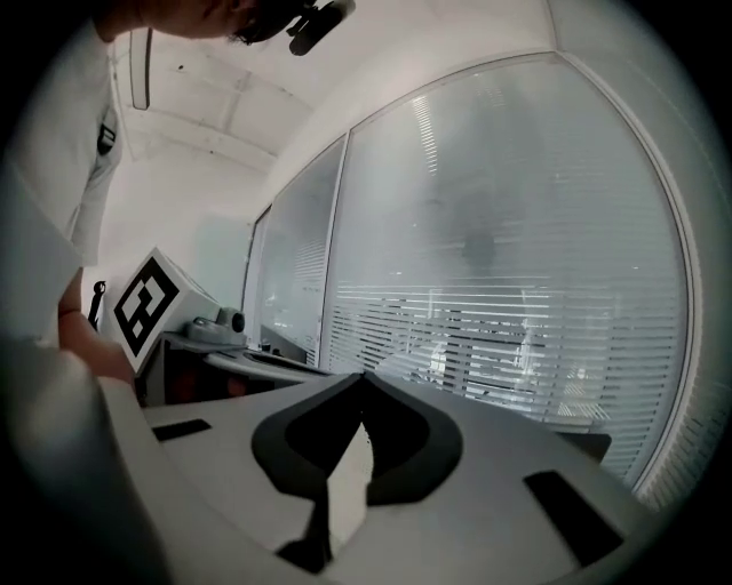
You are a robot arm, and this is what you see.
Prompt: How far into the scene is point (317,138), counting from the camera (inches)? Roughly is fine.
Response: about 48 inches

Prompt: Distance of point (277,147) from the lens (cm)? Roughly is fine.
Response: about 207 centimeters

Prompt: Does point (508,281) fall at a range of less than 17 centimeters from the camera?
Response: nope

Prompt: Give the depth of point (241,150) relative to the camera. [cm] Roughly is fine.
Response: about 188 centimeters

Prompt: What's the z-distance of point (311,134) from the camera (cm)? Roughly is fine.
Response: about 135 centimeters

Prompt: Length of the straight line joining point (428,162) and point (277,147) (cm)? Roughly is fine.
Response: about 285 centimeters

